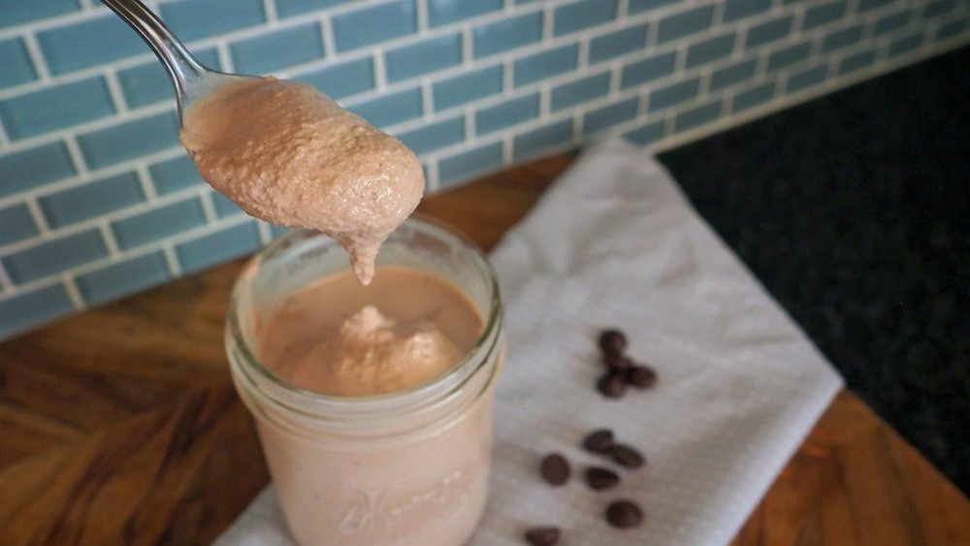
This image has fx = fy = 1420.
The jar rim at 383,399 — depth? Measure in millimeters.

405 millimeters.

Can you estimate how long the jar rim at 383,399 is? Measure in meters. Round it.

0.08 meters.

